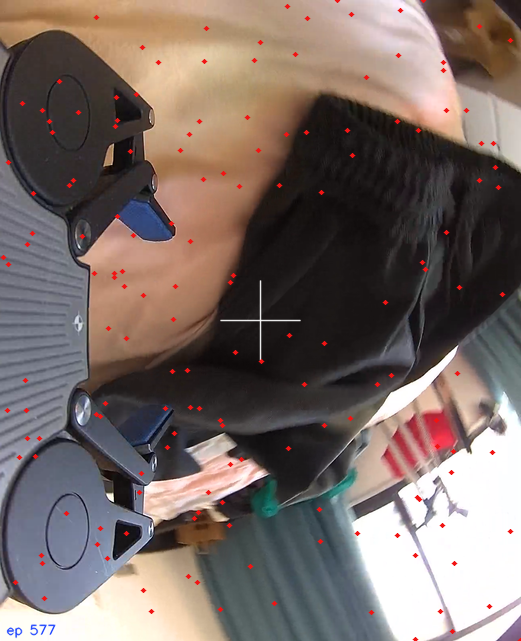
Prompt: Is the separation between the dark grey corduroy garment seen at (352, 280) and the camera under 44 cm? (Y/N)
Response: Y.

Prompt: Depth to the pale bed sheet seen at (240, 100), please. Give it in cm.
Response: ~12.9 cm.

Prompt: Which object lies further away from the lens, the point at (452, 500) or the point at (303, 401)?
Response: The point at (452, 500).

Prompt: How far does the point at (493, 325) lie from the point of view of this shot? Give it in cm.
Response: ~125.4 cm.

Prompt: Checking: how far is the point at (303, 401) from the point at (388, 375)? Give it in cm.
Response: ~8.2 cm.

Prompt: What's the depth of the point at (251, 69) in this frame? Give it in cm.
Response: ~11.6 cm.

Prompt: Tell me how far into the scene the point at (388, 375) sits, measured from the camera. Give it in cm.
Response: ~24.0 cm.

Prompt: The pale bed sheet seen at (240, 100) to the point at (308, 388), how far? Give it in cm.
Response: ~20.9 cm.

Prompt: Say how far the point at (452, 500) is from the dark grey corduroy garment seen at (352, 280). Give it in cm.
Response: ~123.8 cm.

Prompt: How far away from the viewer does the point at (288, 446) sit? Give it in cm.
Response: ~33.3 cm.

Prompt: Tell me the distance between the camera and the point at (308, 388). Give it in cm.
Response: ~23.3 cm.

